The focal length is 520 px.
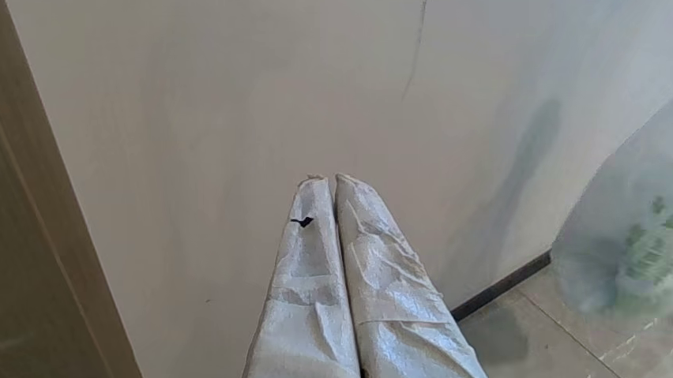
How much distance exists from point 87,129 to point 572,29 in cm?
60.7

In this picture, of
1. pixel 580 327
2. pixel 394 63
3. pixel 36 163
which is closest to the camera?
pixel 36 163

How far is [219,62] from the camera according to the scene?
0.404 metres

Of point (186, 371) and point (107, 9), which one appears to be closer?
point (107, 9)

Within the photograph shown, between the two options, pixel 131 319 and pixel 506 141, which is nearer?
pixel 131 319

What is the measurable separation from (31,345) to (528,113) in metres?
0.694

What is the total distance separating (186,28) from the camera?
1.217 ft

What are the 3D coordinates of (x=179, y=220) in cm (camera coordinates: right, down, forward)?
(-14.7, 3.0, 47.2)

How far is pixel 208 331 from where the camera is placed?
59.7cm

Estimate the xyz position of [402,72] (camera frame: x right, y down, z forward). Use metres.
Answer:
(0.066, -0.118, 0.544)

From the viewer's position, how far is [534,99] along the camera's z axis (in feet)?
2.444

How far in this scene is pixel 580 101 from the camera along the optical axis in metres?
0.835

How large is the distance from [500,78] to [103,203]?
490mm

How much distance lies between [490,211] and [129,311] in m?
0.613

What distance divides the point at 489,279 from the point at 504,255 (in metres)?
0.068

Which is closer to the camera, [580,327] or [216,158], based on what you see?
[216,158]

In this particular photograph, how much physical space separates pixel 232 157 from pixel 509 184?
1.790 ft

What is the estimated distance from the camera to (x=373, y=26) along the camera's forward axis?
482mm

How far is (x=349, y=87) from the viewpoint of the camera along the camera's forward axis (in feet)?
1.670

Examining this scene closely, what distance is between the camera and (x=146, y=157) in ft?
1.345

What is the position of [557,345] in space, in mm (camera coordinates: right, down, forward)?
(451, 323, 1082)

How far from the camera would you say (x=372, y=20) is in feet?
1.569

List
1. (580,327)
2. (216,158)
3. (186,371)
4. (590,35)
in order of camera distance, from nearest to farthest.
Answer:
(216,158) < (186,371) < (590,35) < (580,327)
